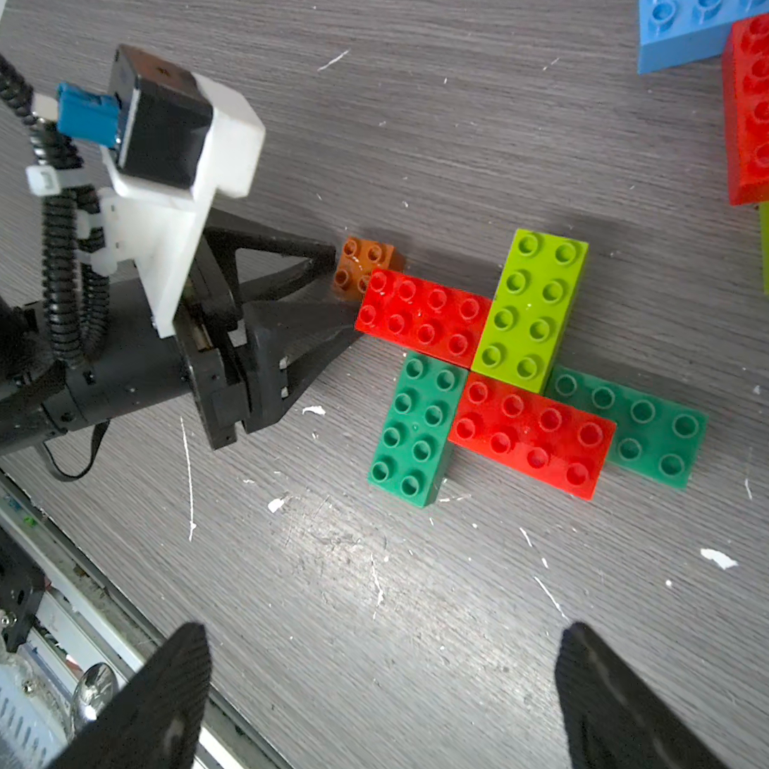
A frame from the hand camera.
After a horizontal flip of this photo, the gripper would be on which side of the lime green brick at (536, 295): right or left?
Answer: Right
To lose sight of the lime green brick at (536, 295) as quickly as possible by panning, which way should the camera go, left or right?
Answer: Left
